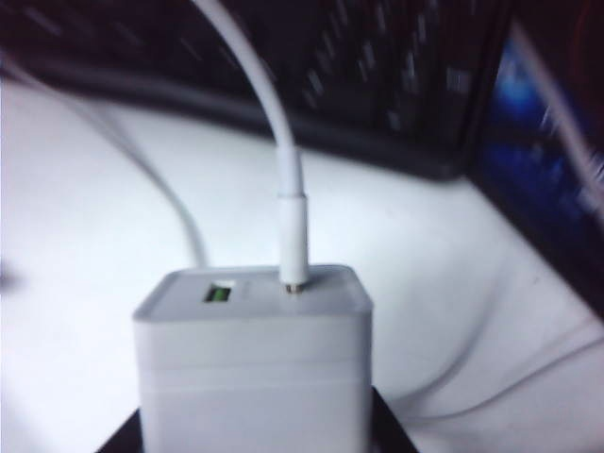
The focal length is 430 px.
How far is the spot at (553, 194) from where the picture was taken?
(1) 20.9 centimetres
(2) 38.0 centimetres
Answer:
(1)
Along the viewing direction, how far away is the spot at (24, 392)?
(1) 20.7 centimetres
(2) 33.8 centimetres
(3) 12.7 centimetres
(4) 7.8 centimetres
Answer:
(1)
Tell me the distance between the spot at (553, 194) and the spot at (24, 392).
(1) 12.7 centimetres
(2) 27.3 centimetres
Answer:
(2)
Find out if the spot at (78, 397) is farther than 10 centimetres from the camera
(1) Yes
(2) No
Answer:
(1)
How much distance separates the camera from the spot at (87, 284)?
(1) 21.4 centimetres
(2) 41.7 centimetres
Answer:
(1)
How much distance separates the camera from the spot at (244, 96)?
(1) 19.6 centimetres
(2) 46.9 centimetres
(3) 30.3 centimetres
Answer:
(1)
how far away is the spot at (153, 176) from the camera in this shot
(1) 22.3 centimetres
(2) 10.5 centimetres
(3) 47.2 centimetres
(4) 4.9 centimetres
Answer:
(1)
